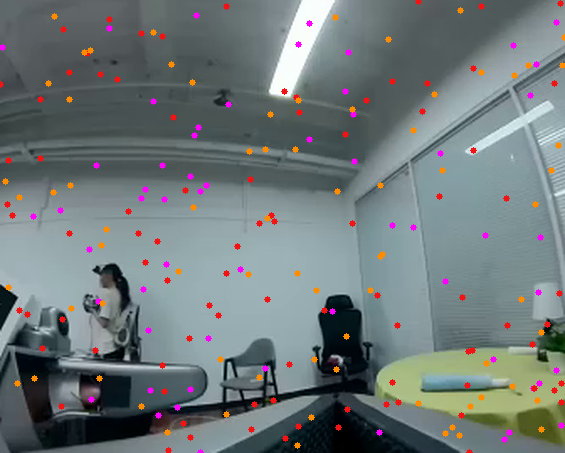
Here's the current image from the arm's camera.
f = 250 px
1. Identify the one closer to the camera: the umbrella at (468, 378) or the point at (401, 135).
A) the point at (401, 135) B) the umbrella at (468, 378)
B)
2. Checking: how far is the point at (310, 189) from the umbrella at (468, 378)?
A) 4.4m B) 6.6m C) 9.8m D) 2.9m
D)
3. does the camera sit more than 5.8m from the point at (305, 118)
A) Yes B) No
B)
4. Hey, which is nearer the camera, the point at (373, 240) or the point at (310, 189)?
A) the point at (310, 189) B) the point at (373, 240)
B)
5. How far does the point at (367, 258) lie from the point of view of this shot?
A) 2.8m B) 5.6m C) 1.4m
A)
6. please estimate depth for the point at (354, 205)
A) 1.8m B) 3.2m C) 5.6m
B)
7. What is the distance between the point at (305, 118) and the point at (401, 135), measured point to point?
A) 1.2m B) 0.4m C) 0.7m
A)
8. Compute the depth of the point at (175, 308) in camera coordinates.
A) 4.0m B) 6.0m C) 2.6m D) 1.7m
C)
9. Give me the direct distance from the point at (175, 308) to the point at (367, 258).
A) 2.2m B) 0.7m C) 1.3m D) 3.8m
A)
